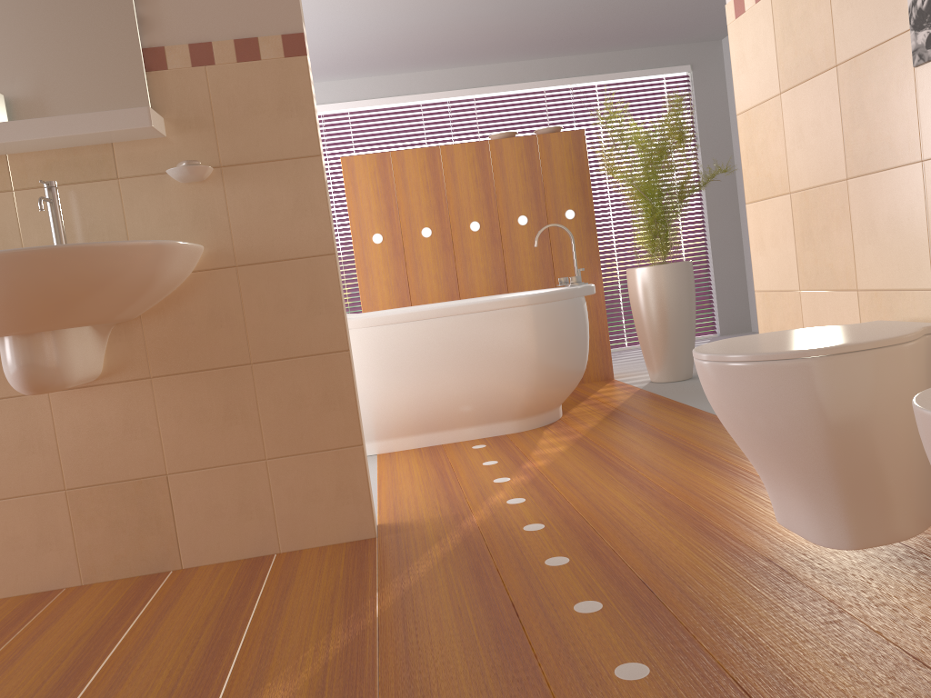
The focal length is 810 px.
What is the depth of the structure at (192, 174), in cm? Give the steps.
Opposite edges: (166, 171), (212, 171)
True size ~ 12.1 cm
Size in pixels = 212 - 166 = 46 px
Distance from the camera = focal length * true size / size in pixels = 810 * 12.1 / 46 = 213.1 cm
